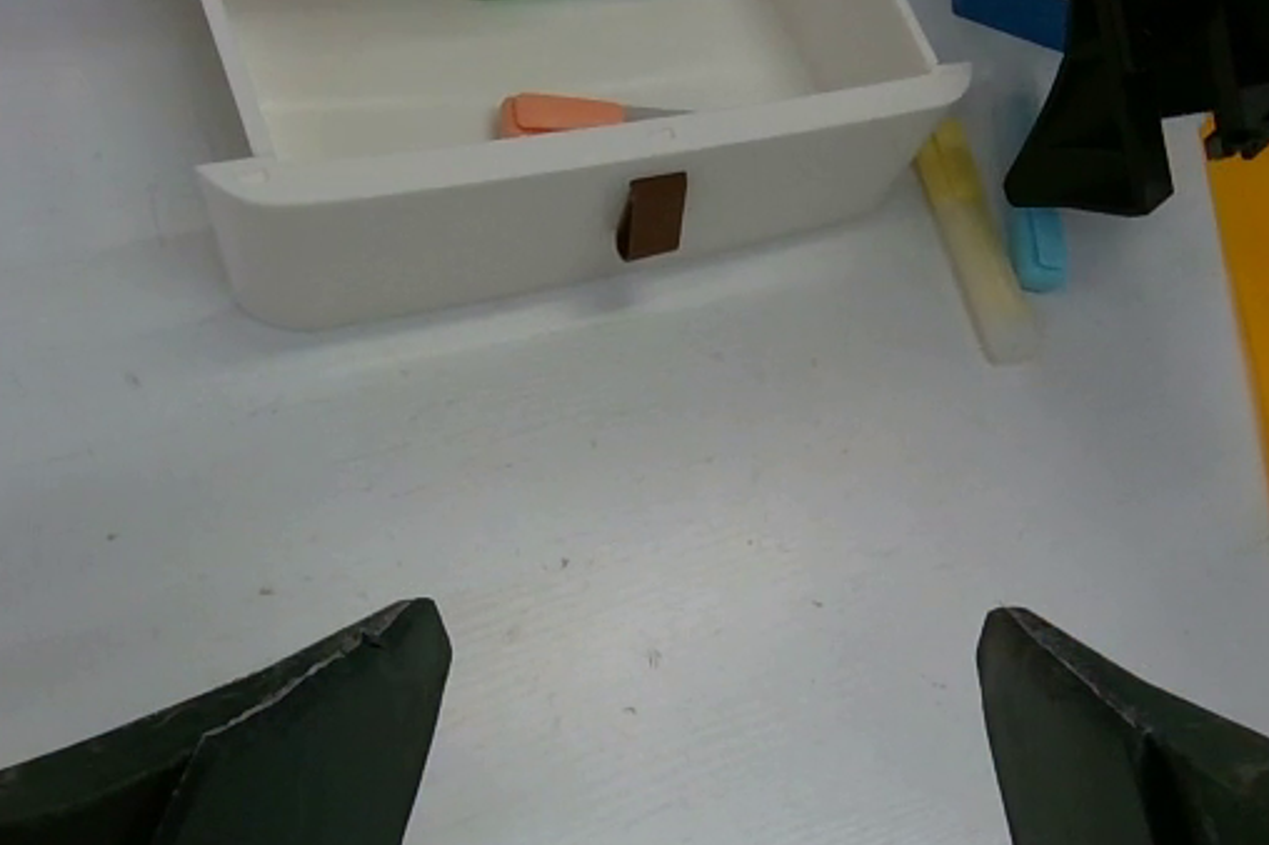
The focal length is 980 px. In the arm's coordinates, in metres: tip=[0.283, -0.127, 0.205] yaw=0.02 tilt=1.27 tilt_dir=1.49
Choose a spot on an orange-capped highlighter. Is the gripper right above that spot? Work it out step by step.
Orange-capped highlighter: pixel (530, 113)
Where the gripper would land: (536, 769)
Error right in the picture: about -0.026 m
Error up in the picture: about 0.230 m
Picture right, in the arm's axes = (cos(yaw), sin(yaw)) = (cos(0.02), sin(0.02)) = (1.000, 0.020)
Picture up, in the arm's axes = (-sin(yaw), cos(yaw)) = (-0.020, 1.000)
Move = error right * picture right + error up * picture up = -0.026 * (1.000, 0.020) + 0.230 * (-0.020, 1.000) = (-0.031, 0.229) m
New position = tip + move = (0.283, -0.127) + (-0.031, 0.229) = (0.252, 0.102) m
Distance to move = sqrt((-0.031)^2 + 0.229^2) = 0.231 m
Lined up (within 0.02 m)? 0.231 >= 0.02, so no
